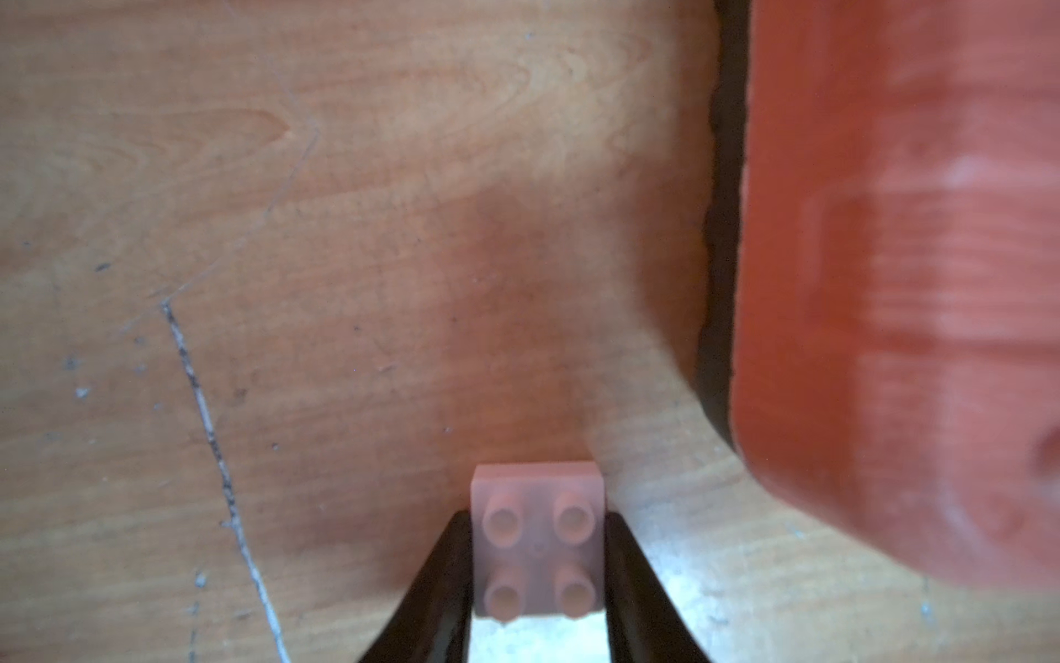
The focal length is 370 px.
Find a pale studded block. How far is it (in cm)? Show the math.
Position in the image: (535, 503)
Edge pixels: (473, 544), (603, 539)
Size in pixels = √((603 - 473)² + (544 - 539)²) = 130 px
Physical size ≈ 3.0 cm
Distance = focal length × physical size / size in pixels = 370 × 3.0 / 130 = 8.5 cm
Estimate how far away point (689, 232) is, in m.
0.093
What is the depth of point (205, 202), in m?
0.089
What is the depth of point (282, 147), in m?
0.089
